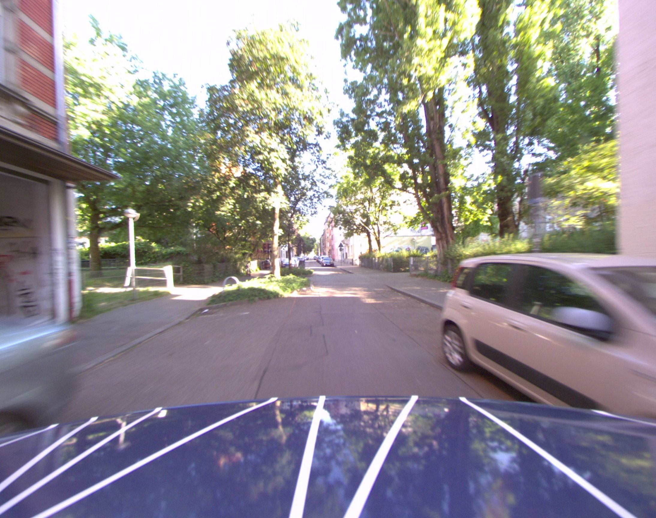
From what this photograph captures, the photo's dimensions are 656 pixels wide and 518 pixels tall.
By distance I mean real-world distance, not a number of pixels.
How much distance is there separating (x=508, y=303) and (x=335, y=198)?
2374 centimetres

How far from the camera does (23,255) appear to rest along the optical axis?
19.9 ft

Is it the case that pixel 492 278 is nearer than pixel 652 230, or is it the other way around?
pixel 492 278

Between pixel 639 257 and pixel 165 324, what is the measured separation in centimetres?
1034

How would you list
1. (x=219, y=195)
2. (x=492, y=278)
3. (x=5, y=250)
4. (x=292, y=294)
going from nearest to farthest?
(x=492, y=278), (x=5, y=250), (x=292, y=294), (x=219, y=195)

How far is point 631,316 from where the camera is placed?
104 inches

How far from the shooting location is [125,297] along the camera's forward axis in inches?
404

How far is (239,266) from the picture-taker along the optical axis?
22803 millimetres

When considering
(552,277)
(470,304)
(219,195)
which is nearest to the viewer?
(552,277)

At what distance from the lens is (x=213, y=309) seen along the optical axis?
8.60 m

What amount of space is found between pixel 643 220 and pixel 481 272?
14.1 ft

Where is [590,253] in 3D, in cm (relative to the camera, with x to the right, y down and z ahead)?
(604, -13, 641)

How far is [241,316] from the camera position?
7927mm

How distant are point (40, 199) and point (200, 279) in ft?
35.1

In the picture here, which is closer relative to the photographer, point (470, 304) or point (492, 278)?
point (492, 278)

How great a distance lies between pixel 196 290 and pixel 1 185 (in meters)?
8.38

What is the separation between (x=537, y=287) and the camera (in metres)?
2.50

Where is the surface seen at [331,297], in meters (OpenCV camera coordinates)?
(0.10, 1.52, 10.59)

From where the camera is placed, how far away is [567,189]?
31.9 feet

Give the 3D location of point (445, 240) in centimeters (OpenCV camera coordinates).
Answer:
(640, -100, 1505)

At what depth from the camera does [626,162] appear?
5259mm

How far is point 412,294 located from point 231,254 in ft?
62.6

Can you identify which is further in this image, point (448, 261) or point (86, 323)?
point (448, 261)
